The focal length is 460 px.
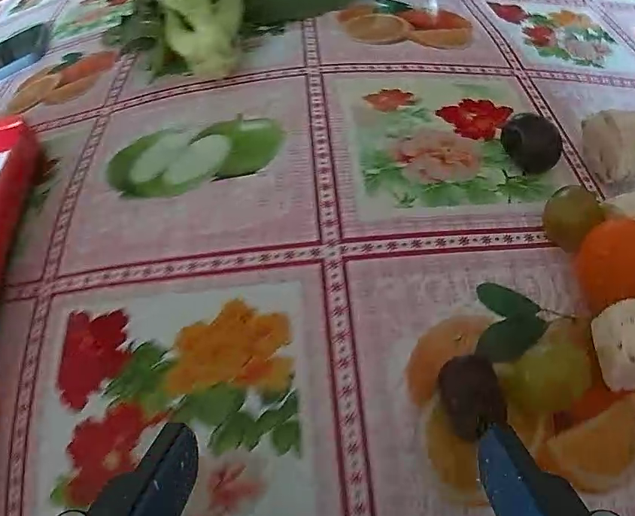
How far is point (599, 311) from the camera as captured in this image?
0.14 metres

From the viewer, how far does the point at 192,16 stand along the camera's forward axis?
229 mm

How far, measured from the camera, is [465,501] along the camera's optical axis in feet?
0.39

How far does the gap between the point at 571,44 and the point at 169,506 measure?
342 mm

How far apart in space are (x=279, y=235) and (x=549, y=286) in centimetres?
10.4

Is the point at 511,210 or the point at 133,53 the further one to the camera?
the point at 133,53

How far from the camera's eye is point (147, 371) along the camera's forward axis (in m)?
0.15

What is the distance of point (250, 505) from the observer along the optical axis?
0.398 feet

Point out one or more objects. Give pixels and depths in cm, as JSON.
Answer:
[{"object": "dark plum", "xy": [469, 394], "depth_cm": 12.3}, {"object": "beige block", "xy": [621, 146], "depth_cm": 16.1}, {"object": "green fruit", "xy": [551, 372], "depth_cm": 12.2}, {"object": "beige cube", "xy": [633, 353], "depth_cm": 11.5}]

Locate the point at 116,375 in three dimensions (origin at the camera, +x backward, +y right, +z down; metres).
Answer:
(-0.148, -0.071, 0.040)

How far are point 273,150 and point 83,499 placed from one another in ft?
0.53

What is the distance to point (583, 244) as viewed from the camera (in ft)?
0.48

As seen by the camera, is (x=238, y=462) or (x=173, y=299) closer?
(x=238, y=462)

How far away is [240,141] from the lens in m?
0.21

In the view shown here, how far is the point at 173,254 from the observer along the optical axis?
176 mm

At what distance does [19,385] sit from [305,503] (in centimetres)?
11.8

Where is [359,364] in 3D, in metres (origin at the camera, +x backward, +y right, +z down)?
(-0.146, 0.013, 0.034)

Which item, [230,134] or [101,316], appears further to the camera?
[230,134]
